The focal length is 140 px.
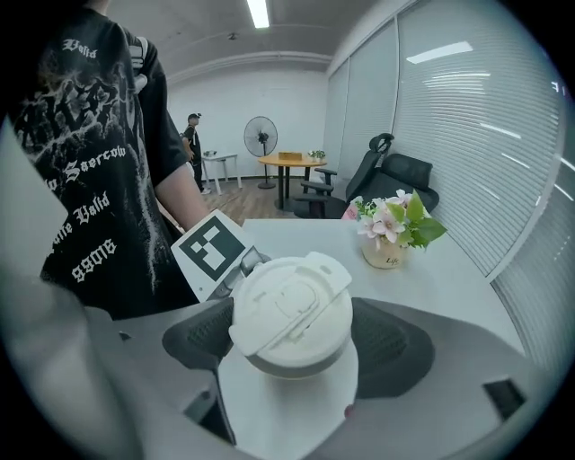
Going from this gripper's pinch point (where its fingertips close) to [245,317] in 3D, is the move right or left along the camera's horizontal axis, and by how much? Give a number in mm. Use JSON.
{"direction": "left", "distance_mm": 21}

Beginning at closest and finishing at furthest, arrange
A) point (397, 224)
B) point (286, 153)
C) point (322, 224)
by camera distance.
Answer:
point (397, 224) < point (322, 224) < point (286, 153)

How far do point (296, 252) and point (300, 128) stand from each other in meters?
3.273

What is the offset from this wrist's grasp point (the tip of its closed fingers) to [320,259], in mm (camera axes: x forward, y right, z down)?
(1, 32, -32)

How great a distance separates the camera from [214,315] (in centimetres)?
6.1

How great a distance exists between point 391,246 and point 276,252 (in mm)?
301

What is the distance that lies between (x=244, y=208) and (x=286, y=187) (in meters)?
0.820

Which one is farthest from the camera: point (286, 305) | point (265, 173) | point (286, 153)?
point (265, 173)

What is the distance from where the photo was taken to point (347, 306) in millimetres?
86

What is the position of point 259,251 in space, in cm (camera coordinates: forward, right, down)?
(38.5, -8.9, 5.2)

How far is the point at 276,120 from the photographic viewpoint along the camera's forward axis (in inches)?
98.68

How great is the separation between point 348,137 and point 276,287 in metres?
2.195

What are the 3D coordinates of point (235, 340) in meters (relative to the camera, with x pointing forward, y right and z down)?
(0.063, -0.031, 0.062)

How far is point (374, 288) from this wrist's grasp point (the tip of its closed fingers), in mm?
291

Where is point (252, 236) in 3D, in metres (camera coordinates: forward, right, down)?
(0.434, -0.121, 0.011)

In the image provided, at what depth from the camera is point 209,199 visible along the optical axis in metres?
2.536

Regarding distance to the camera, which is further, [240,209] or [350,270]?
[240,209]

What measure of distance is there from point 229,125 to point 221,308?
3755 mm

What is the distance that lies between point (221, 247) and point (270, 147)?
3.312m

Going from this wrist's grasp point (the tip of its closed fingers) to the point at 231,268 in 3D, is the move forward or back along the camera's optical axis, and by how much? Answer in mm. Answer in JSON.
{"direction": "forward", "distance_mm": 37}

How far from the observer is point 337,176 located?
2090 mm

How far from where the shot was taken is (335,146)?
2060mm

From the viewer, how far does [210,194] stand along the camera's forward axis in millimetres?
2704

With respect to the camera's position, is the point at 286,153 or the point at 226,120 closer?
the point at 286,153

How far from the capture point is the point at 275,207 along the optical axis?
2.206 metres

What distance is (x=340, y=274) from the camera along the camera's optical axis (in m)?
0.097

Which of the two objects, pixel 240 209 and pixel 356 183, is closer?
pixel 356 183
